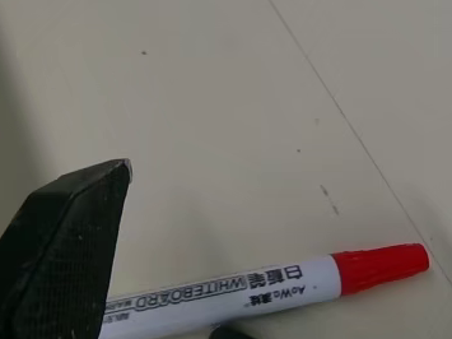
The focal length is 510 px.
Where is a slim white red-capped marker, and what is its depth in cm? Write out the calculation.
Position in the image: (140, 316)
Edge pixels: (255, 271), (265, 314)
Size in the image = √((265 − 255)² + (314 − 271)²) = 44 px
True size ≈ 1.3 cm
Depth = focal length × true size ÷ size in the image = 510 × 1.3 ÷ 44 = 15.1 cm
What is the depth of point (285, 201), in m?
0.18
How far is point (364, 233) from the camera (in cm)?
18.2
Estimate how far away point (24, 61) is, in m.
0.19
